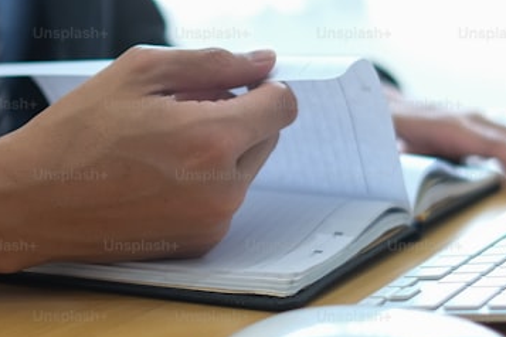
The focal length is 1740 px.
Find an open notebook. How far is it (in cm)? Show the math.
Pixel: (296, 194)
Edge pixels: (20, 275), (488, 169)
Span in the image = √((488 - 20)² + (275 - 169)²) = 480 px
Physical span ≈ 23.3 cm
Depth = focal length × physical span / span in the image = 1740 × 23.3 / 480 = 84.5 cm
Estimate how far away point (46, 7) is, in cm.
124.9
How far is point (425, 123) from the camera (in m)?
1.017
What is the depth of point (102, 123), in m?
0.777
